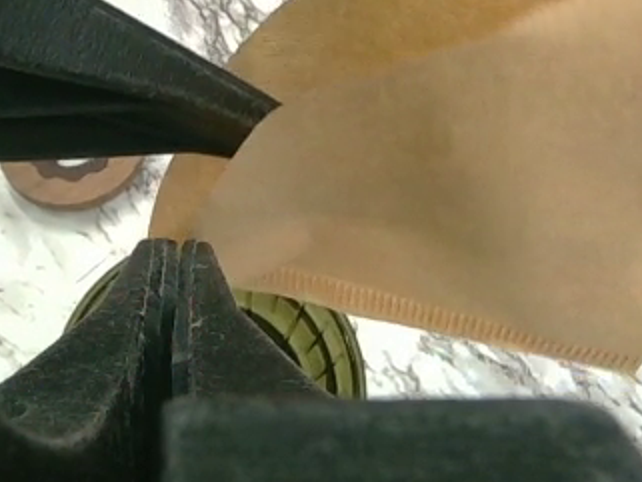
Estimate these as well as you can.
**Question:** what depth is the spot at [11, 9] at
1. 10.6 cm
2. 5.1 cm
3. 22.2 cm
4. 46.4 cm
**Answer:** 1. 10.6 cm

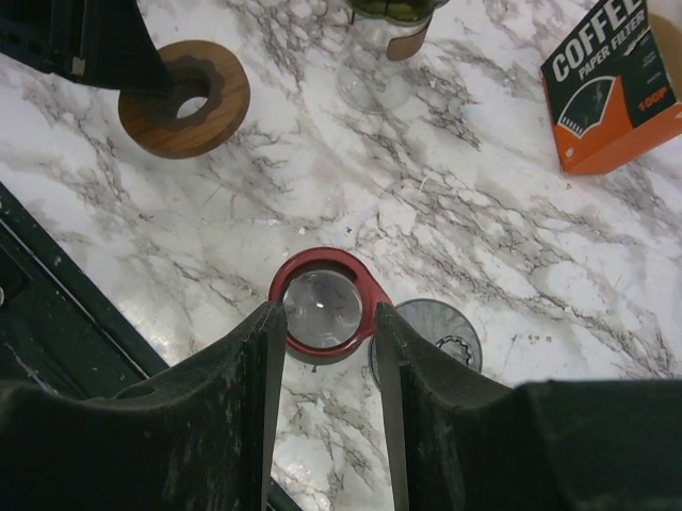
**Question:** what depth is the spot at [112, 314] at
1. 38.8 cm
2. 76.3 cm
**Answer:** 1. 38.8 cm

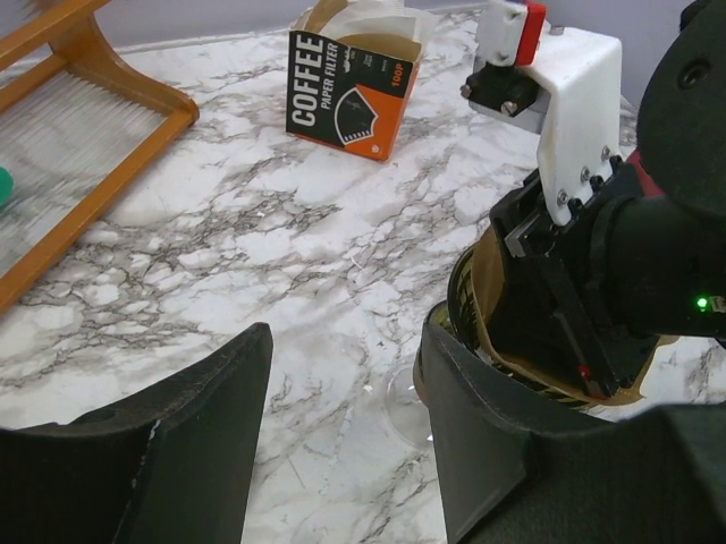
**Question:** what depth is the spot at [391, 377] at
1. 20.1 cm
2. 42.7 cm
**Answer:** 2. 42.7 cm

